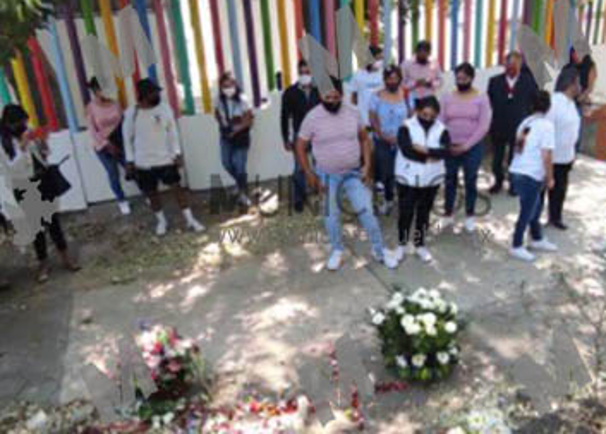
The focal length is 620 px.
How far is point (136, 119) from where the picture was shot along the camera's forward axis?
583cm

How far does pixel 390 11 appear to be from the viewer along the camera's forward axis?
748 cm

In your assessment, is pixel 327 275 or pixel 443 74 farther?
pixel 443 74

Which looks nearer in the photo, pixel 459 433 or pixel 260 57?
pixel 459 433

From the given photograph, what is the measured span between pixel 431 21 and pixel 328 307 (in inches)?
179

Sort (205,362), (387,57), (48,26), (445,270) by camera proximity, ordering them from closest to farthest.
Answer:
1. (205,362)
2. (445,270)
3. (48,26)
4. (387,57)

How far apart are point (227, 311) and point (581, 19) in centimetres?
713

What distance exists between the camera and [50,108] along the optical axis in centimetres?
666

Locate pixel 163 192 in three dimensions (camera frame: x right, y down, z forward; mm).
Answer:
(-1609, -285, 7289)

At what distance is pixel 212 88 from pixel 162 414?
4.26m

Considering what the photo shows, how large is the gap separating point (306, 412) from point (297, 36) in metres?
4.67

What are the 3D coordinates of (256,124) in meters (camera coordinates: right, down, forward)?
(-0.53, -1.09, 7.24)

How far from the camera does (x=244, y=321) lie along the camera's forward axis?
4.79 metres

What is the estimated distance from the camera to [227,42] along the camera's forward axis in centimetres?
705

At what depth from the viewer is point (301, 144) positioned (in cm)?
496

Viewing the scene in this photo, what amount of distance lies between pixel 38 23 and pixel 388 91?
2915 millimetres

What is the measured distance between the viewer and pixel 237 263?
18.9 feet

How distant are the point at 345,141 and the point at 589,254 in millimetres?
2420

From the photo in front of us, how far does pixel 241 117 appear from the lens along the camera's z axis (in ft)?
20.6

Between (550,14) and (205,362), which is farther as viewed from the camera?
(550,14)

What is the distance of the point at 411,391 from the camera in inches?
151

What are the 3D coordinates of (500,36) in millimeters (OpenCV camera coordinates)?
(2685, -2448, 8168)

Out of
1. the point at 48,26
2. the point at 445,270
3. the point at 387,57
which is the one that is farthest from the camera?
the point at 387,57
